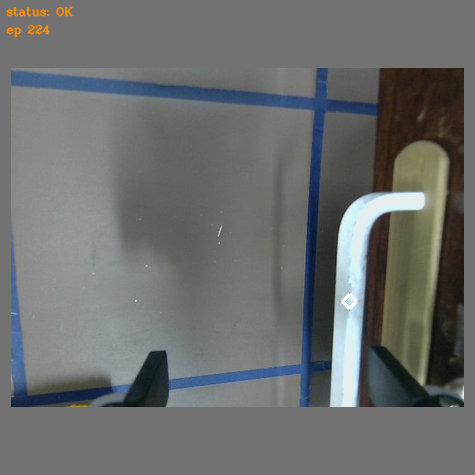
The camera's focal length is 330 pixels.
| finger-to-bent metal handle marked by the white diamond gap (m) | 0.049 |
